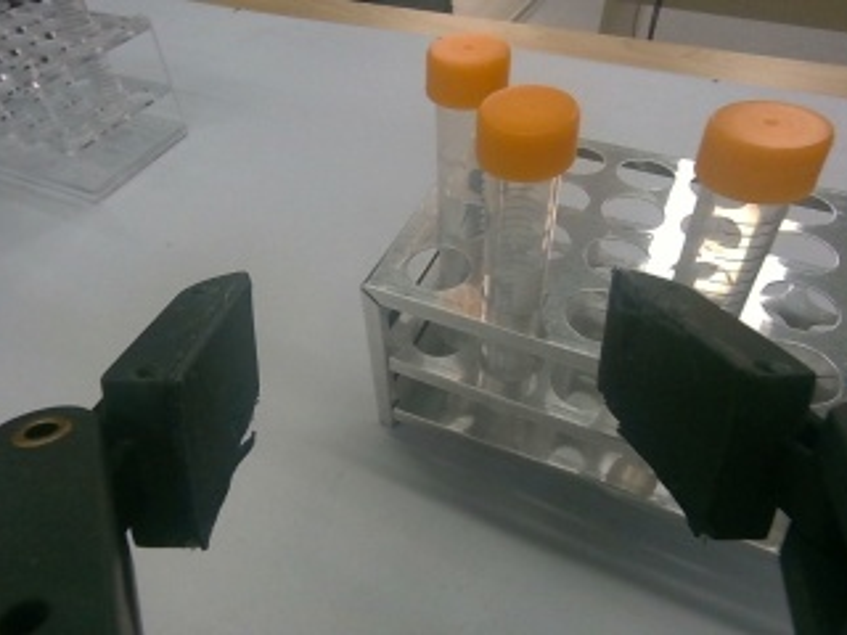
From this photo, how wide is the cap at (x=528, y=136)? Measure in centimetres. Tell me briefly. Looks like 2.0 cm.
